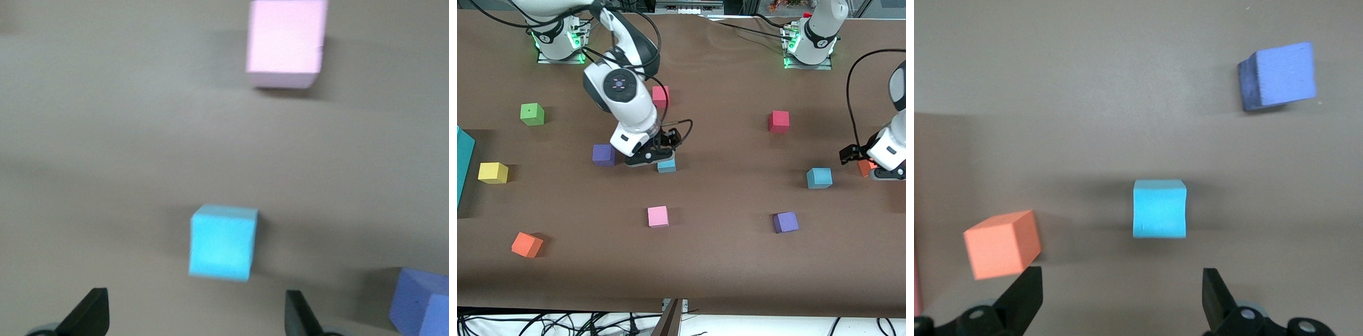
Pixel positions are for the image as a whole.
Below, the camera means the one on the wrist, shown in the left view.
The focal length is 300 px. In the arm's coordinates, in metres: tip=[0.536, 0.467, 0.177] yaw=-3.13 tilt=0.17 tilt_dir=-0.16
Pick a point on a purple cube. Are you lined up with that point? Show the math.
Purple cube: pixel (433, 313)
Going straight down, the gripper lands at: (229, 237)
Offset right in the image ≈ 0.181 m
Offset up in the image ≈ -0.064 m
Image right, in the arm's axes = (cos(yaw), sin(yaw)) = (cos(-3.13), sin(-3.13)) = (-1.000, -0.012)
Image up, in the arm's axes = (-sin(yaw), cos(yaw)) = (0.012, -1.000)
Move = offset right * image right + offset up * image up = 0.181 * (-1.000, -0.012) + (-0.064) * (0.012, -1.000) = (-0.182, 0.062) m
Target = tip + move = (0.536, 0.467) + (-0.182, 0.062) = (0.354, 0.529) m
Distance to move = sqrt((-0.182)^2 + 0.062^2) = 0.192 m
Lined up (within 0.02 m)? 0.192 >= 0.02, so no
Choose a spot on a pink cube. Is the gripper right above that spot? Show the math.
Pink cube: pixel (286, 43)
Going straight down, the gripper lands at: (229, 237)
Offset right in the image ≈ 0.053 m
Offset up in the image ≈ 0.173 m
Image right, in the arm's axes = (cos(yaw), sin(yaw)) = (cos(-3.13), sin(-3.13)) = (-1.000, -0.012)
Image up, in the arm's axes = (-sin(yaw), cos(yaw)) = (0.012, -1.000)
Move = offset right * image right + offset up * image up = 0.053 * (-1.000, -0.012) + 0.173 * (0.012, -1.000) = (-0.051, -0.174) m
Target = tip + move = (0.536, 0.467) + (-0.051, -0.174) = (0.485, 0.293) m
Distance to move = sqrt((-0.051)^2 + (-0.174)^2) = 0.181 m
Lined up (within 0.02 m)? 0.181 >= 0.02, so no
